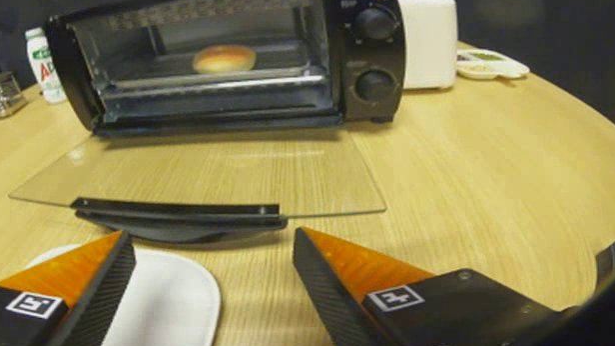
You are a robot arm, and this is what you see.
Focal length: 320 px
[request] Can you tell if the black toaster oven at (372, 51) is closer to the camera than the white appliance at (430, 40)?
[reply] Yes
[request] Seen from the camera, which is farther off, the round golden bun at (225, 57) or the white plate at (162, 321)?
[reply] The round golden bun
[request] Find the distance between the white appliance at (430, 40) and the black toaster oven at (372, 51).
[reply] 15.2cm
